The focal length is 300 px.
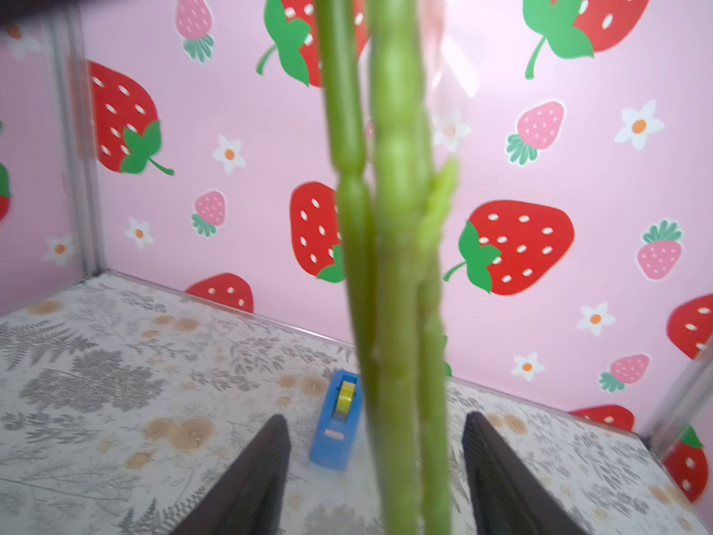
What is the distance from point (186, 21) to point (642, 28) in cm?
68.2

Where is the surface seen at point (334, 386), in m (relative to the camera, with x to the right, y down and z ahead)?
(-0.031, 0.166, 0.456)

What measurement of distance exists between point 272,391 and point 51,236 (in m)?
0.518

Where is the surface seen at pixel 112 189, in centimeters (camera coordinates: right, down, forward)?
(-48.8, -14.6, 63.4)

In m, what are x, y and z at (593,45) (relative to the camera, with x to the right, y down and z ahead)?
(0.338, -0.294, 0.398)

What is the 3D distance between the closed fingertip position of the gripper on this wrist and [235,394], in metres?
0.435

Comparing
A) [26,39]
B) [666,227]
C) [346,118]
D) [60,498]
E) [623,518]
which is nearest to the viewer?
[346,118]

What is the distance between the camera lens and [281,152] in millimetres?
541

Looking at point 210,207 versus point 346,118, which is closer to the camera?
point 346,118

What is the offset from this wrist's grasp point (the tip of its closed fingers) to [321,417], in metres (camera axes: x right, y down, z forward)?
(-0.054, 0.142, 0.321)

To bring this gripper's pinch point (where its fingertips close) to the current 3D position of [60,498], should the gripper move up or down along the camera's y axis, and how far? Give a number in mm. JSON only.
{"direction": "down", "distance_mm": 166}

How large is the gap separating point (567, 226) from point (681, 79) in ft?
0.755

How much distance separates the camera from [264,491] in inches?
3.15

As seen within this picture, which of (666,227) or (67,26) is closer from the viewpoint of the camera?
(666,227)

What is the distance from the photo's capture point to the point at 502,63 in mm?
426

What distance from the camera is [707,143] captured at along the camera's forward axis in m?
0.405

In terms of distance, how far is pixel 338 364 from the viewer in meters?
0.562

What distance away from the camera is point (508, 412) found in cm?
53.9

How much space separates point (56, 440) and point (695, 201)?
36.23 inches

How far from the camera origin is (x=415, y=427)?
66mm

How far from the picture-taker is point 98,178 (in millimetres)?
631

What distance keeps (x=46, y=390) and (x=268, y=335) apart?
29.3 centimetres

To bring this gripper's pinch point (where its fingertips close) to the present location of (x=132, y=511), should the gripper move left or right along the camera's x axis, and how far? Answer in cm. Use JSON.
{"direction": "left", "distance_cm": 23.4}

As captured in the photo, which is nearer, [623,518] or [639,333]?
[623,518]

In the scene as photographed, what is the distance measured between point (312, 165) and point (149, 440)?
0.433 m

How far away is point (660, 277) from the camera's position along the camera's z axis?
477 mm

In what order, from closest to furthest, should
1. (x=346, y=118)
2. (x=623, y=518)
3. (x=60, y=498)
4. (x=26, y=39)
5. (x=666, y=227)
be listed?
1. (x=346, y=118)
2. (x=60, y=498)
3. (x=623, y=518)
4. (x=666, y=227)
5. (x=26, y=39)
